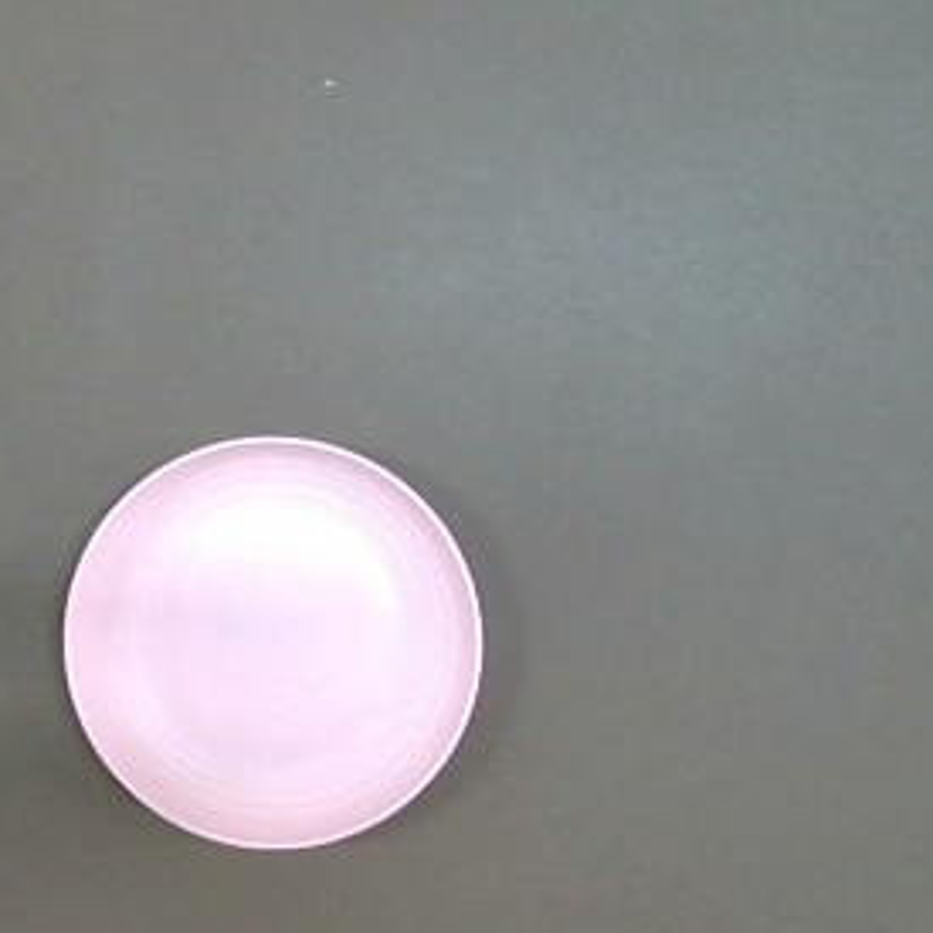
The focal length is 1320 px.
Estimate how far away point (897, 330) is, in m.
0.609
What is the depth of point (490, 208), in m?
0.612
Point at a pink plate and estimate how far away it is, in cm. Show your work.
Location: (273, 612)
Endpoints: (66, 642), (480, 642)
Span in the image = 480 - 66 = 414 px
Physical span: about 19.5 cm
Depth = focal length * physical span / span in the image = 1320 * 19.5 / 414 = 62.2 cm
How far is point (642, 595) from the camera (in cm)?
62.7
